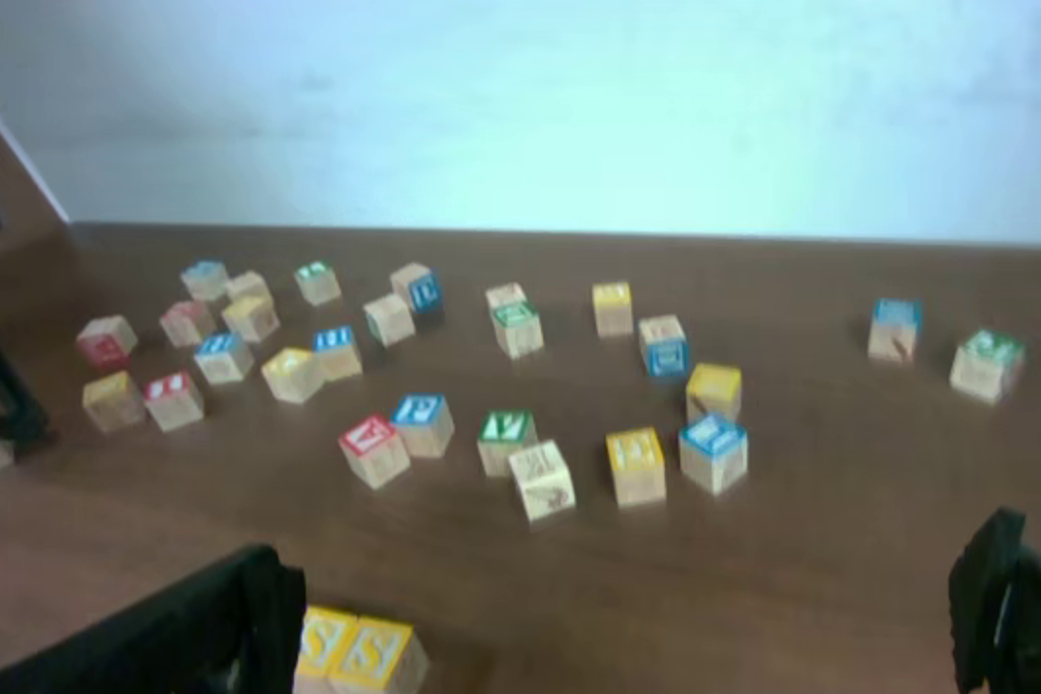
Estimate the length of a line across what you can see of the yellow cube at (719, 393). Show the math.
Real span ≈ 3.4 cm
Edge pixels: (687, 393), (740, 393)
Span in the image = 740 - 687 = 53 px
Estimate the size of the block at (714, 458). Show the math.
Real span ≈ 4.8 cm
Edge pixels: (714, 414), (714, 493)
Span in the image = 493 - 414 = 79 px
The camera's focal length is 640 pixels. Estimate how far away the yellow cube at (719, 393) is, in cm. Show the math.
Depth = focal length * real span / span in the image = 640 * 3.4 / 53 = 41.1 cm
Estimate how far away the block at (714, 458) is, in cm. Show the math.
Depth = focal length * real span / span in the image = 640 * 4.8 / 79 = 38.9 cm
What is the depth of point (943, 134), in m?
0.556
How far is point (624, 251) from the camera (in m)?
0.672
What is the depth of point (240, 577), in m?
0.079
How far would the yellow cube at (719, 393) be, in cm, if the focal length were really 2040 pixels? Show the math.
Depth = focal length * real span / span in the image = 2040 * 3.4 / 53 = 130.9 cm
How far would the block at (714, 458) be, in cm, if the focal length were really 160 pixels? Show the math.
Depth = focal length * real span / span in the image = 160 * 4.8 / 79 = 9.7 cm
